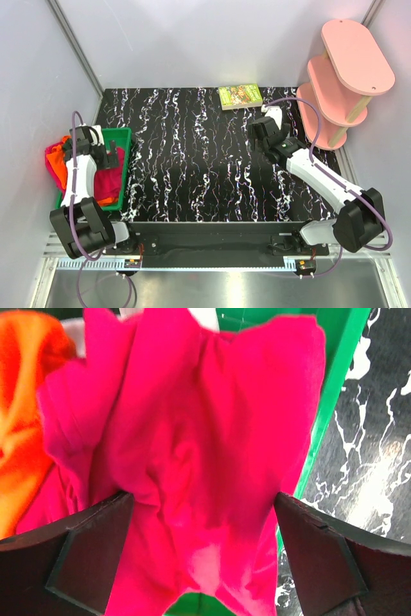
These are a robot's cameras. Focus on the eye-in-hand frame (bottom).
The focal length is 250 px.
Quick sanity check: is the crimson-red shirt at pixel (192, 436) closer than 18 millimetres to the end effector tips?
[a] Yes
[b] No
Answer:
[b] No
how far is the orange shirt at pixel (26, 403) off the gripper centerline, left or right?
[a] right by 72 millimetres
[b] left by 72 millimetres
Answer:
[b] left by 72 millimetres
